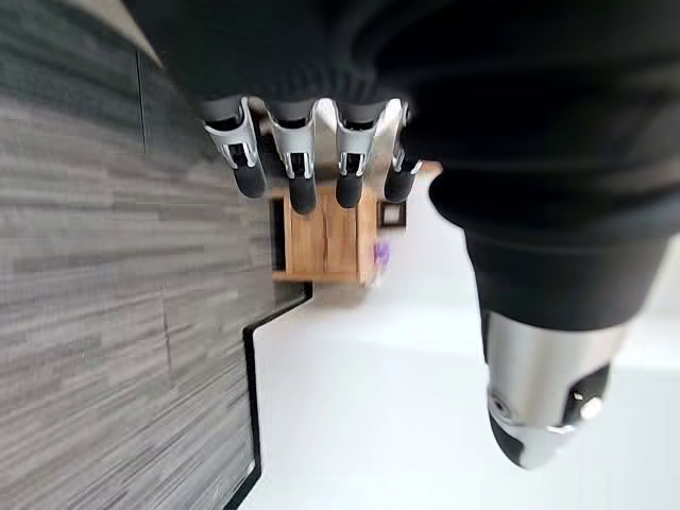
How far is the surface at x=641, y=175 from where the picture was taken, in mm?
61
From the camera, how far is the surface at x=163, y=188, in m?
0.828
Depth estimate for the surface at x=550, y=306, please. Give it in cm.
8.0
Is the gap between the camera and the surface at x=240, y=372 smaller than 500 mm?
Nope.
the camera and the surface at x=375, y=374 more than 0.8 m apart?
Yep.
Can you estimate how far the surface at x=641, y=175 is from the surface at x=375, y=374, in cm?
107.9
